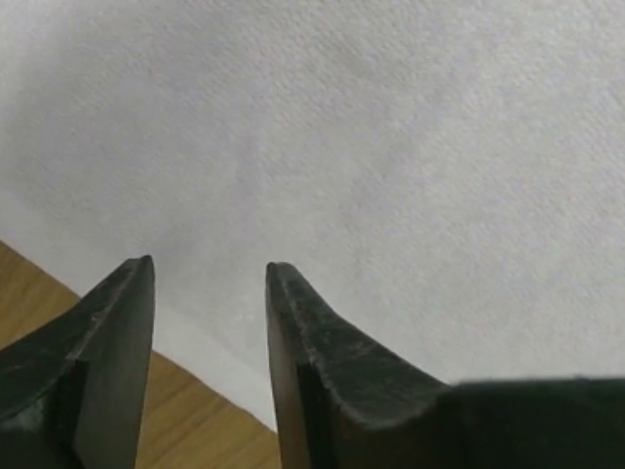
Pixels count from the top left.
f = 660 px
**Question:** Gripper aimed at the white towel @ <416, 45>, within 30 millimeters?
**Answer:** No

**Question:** How far back from the lens is the white towel @ <416, 45>? Measure in mm.
**Answer:** 167 millimeters

